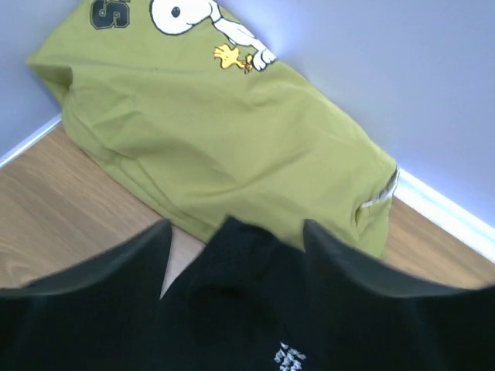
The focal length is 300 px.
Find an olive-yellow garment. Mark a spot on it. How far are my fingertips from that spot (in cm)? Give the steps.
Where the fingertips would meet: pixel (236, 227), depth ≈ 14.9 cm
Olive-yellow garment: pixel (179, 102), depth ≈ 30.4 cm
Forward = object depth - fingertip depth = 30.4 - 14.9 = 15.5 cm
Right of the fingertips ≈ -6.4 cm
Down from the fingertips ≈ -10.6 cm
Straight-line distance = √(forward² + right² + down²) = √(15.5² + (-6.4)² + (-10.6)²) = 19.8 cm
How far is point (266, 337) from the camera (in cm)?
27.8
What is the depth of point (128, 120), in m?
0.288
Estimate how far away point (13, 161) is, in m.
0.331
